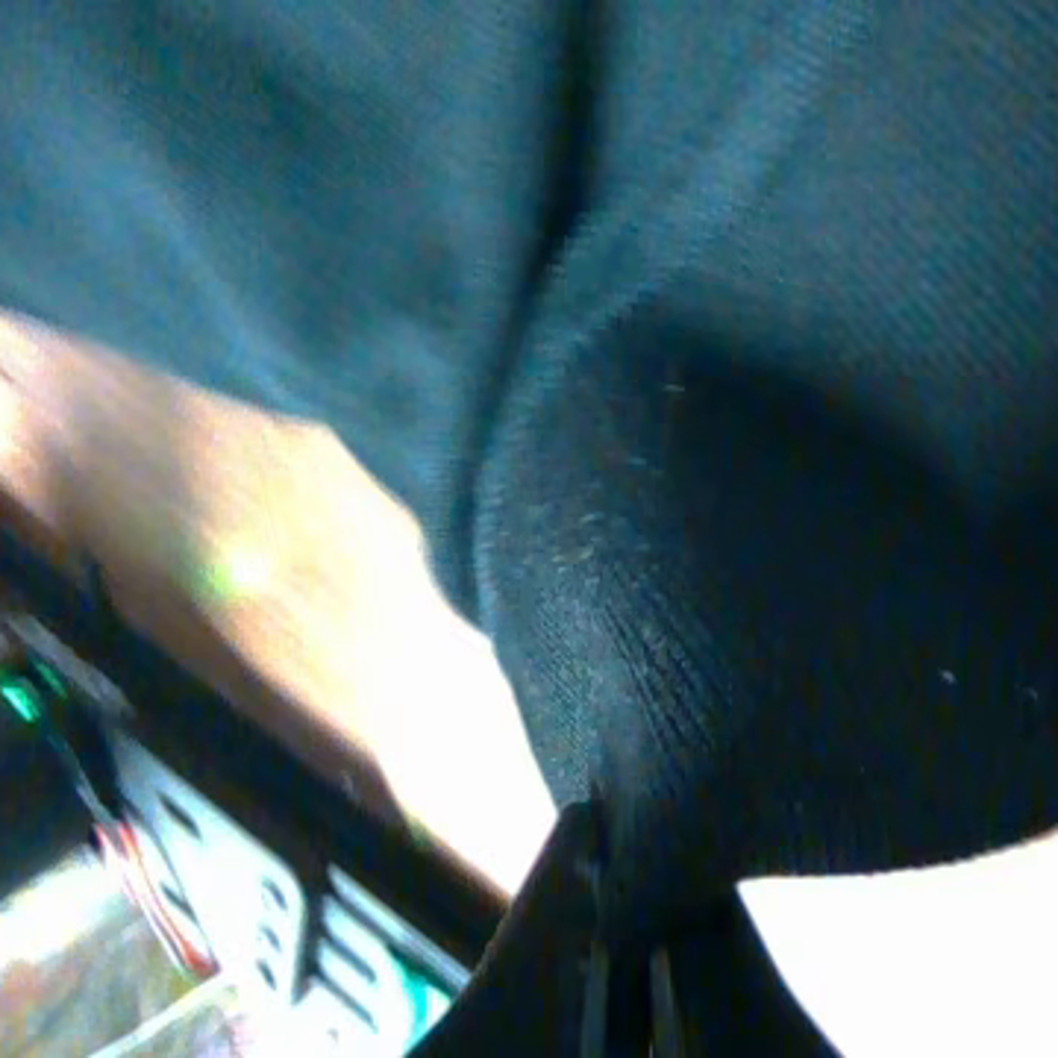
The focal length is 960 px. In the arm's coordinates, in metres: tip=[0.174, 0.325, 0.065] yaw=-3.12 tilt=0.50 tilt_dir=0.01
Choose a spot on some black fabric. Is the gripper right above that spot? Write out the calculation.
Black fabric: pixel (941, 368)
Where the gripper would land: (855, 573)
Offset right in the picture ≈ 0.011 m
Offset up in the picture ≈ 0.038 m
Picture right, in the arm's axes = (cos(yaw), sin(yaw)) = (cos(-3.12), sin(-3.12)) = (-1.000, -0.022)
Picture up, in the arm's axes = (-sin(yaw), cos(yaw)) = (0.022, -1.000)
Move = offset right × picture right + offset up × picture up = 0.011 × (-1.000, -0.022) + 0.038 × (0.022, -1.000) = (-0.010, -0.038) m
New position = tip + move = (0.174, 0.325) + (-0.010, -0.038) = (0.164, 0.287) m
Length of the move = √((-0.010)² + (-0.038)²) = 0.039 m
Lined up (within 0.02 m)? 0.039 ≥ 0.02, so no
